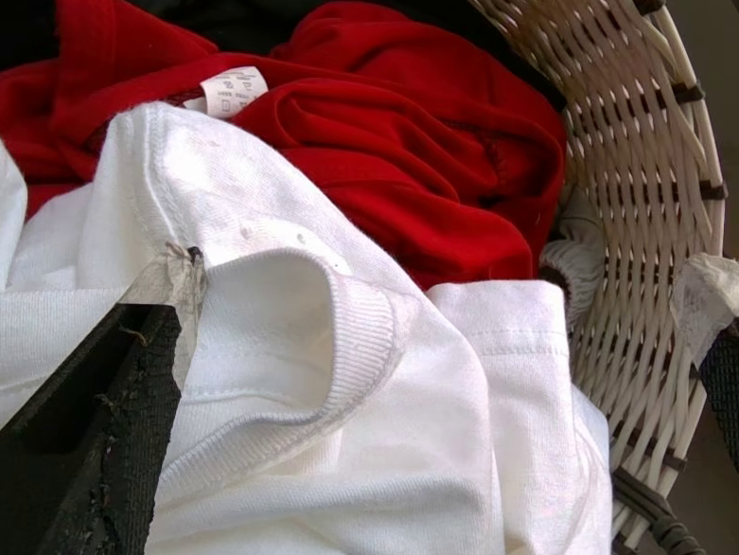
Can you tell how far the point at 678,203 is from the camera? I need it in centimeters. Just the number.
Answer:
25.5
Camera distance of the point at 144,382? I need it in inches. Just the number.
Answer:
3.5
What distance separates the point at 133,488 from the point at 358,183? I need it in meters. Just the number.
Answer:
0.122
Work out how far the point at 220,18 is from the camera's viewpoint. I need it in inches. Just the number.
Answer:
8.3
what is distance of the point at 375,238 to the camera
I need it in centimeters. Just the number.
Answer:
19.4
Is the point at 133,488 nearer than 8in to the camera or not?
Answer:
yes
